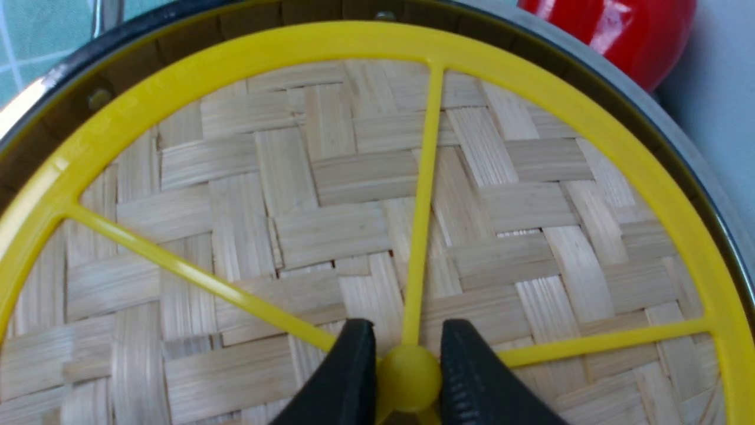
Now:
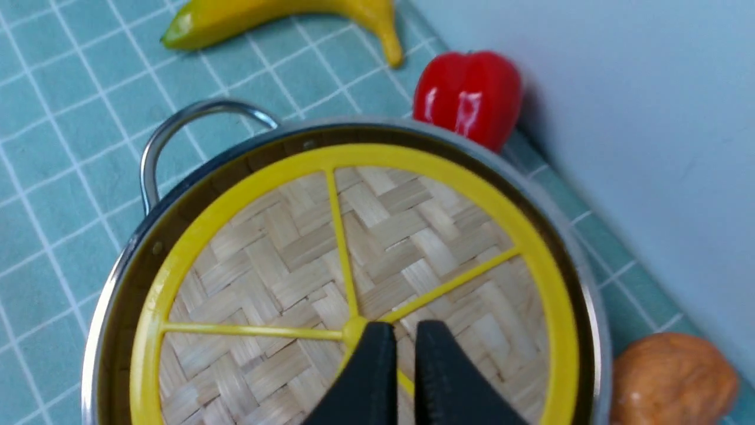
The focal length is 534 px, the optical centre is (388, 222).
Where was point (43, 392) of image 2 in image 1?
out of view
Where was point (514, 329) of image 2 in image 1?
out of view
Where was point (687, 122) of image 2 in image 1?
out of view
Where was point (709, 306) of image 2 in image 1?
out of view
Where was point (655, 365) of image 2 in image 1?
out of view
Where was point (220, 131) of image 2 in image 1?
out of view
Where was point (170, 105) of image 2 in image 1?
out of view
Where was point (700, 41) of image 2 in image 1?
out of view
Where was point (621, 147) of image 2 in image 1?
out of view
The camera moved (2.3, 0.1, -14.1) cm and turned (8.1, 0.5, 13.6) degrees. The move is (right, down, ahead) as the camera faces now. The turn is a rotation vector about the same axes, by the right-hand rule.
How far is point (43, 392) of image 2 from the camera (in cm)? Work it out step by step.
Same point in image 1: out of view, so can't triangulate
Depth by eye ≈ 35.9 cm
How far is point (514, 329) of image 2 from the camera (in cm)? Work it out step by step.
Same point in image 1: out of view, so can't triangulate
Depth by eye ≈ 27.0 cm
